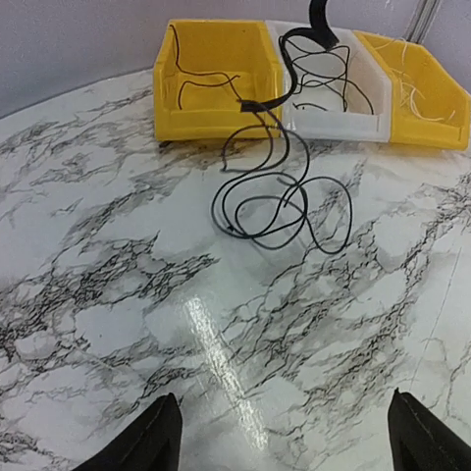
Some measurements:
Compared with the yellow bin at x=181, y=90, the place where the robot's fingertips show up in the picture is lower.
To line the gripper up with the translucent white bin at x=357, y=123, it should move 7.6 cm right and 6.5 cm up.
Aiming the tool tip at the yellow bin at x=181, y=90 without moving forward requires 12.7 cm left and 10.4 cm up.
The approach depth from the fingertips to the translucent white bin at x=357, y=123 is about 28.1 cm.
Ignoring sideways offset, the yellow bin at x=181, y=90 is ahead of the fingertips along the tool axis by 34.8 cm.
